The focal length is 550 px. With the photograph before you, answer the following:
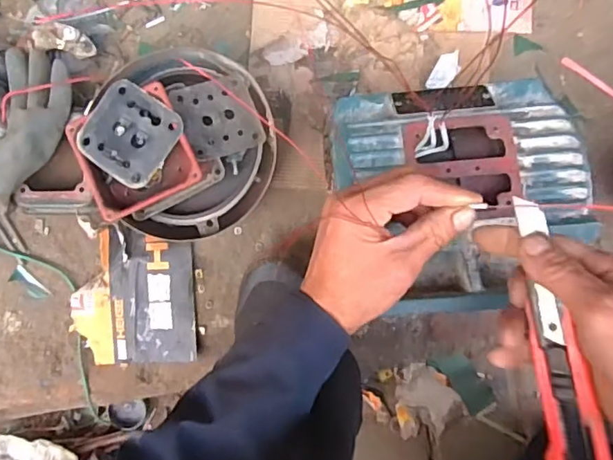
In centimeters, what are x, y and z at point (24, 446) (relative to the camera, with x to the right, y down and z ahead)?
(-40.3, 30.6, 76.8)

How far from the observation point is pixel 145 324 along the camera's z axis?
0.639 m

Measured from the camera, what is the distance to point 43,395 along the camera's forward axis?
661 millimetres

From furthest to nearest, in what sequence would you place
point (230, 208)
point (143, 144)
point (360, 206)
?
point (230, 208) → point (143, 144) → point (360, 206)

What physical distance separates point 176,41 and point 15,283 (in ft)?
1.154

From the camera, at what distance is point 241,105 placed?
55.0cm

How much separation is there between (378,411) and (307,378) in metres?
0.452

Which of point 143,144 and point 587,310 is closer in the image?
point 587,310

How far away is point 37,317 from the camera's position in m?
0.640

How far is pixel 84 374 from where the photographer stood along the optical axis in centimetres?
65.7

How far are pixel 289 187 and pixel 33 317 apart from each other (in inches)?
13.63

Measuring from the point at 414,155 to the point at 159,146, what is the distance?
23.8 centimetres

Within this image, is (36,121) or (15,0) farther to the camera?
(15,0)

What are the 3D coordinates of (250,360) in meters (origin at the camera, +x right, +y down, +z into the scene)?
(-0.042, 0.090, 0.394)

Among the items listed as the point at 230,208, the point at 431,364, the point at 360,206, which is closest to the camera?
the point at 360,206

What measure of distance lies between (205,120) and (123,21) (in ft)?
0.679

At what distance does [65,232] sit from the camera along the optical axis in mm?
631

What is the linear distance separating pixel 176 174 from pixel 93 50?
196 mm

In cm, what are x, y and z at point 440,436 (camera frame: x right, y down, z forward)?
(17.8, 28.0, 81.2)

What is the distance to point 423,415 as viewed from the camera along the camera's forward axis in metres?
0.805

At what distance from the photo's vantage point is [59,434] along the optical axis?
2.604 feet

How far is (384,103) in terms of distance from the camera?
493mm

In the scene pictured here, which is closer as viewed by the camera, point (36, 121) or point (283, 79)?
point (36, 121)
